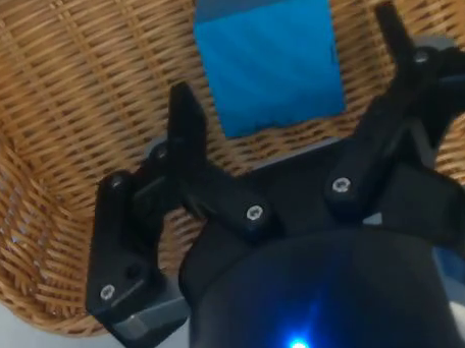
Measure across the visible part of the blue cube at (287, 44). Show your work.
Real size ≈ 5.0 cm
Endpoints: (203, 64), (333, 34)
Size in the image = sqrt((333 - 203)^2 + (64 - 34)^2) = 133 px
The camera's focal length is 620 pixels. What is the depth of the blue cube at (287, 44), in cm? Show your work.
Depth = focal length * real size / size in the image = 620 * 5.0 / 133 = 23.3 cm
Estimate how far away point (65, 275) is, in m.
0.334
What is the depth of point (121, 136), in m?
0.314
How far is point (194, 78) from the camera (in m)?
0.296
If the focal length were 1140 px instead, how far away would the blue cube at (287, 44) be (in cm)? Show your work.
Depth = focal length * real size / size in the image = 1140 * 5.0 / 133 = 42.9 cm
